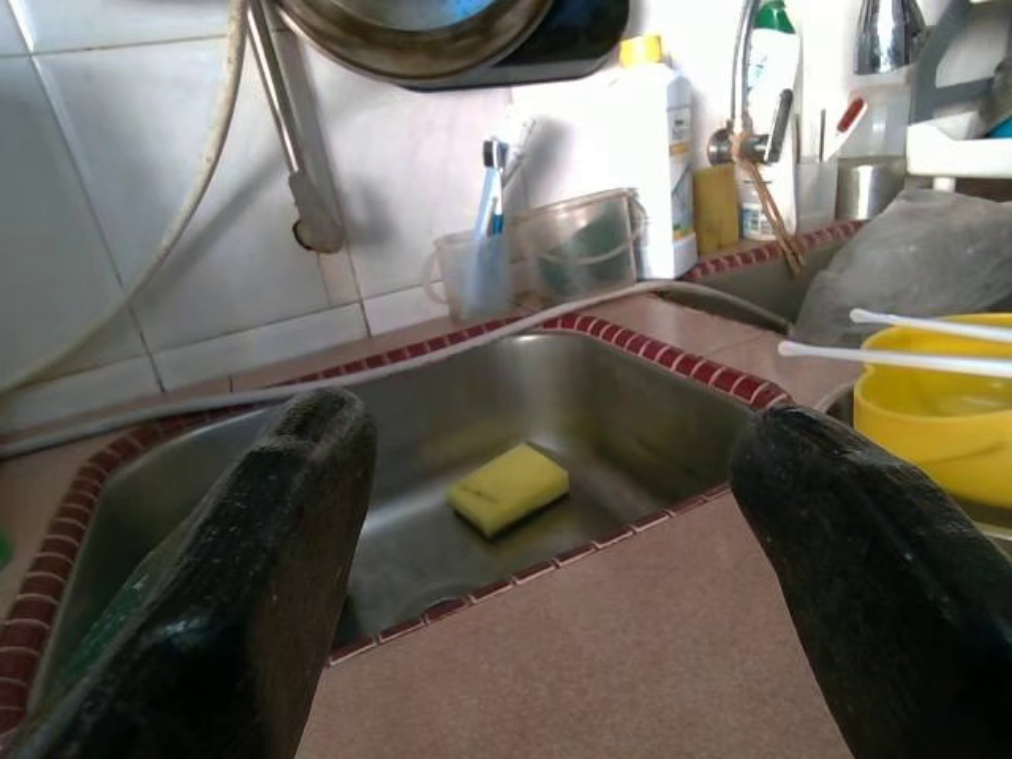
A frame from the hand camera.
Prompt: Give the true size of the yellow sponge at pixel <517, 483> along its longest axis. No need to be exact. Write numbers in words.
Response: ten centimetres

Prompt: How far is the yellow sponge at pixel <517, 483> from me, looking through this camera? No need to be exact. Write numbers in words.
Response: fifty-eight centimetres

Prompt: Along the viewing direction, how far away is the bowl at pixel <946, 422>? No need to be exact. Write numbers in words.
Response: twenty-one centimetres

